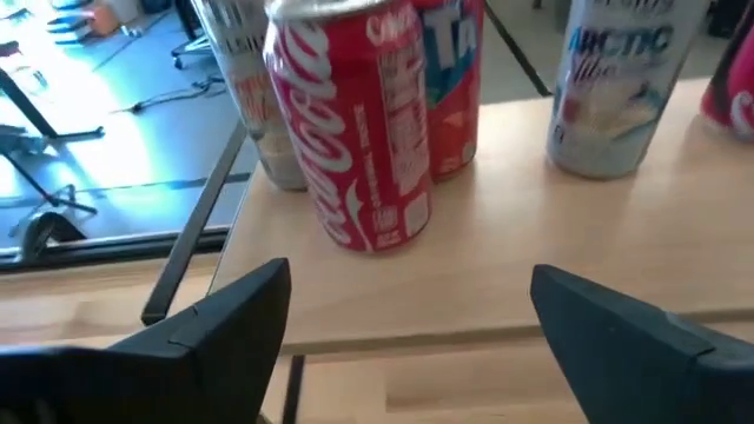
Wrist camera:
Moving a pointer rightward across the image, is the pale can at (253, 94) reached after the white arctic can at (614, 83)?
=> no
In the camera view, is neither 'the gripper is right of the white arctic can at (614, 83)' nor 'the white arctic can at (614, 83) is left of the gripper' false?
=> no
